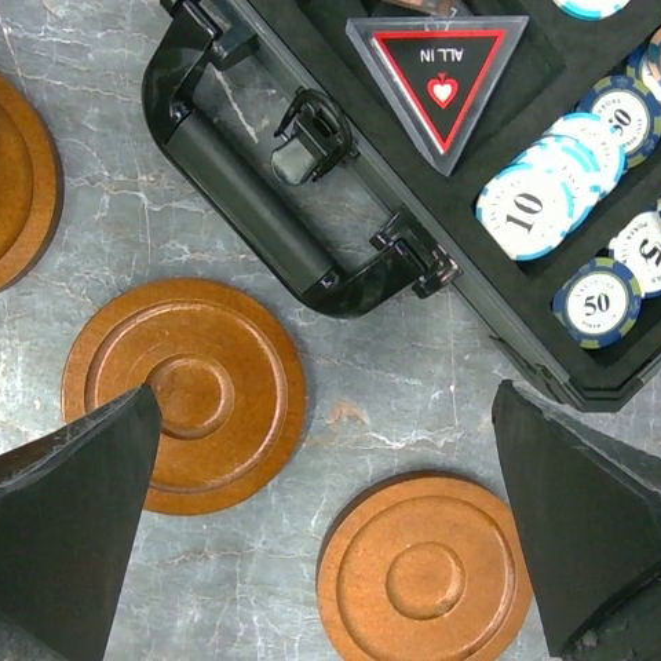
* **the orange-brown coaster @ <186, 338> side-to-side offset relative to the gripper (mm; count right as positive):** -64
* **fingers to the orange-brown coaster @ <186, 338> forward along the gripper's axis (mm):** 87
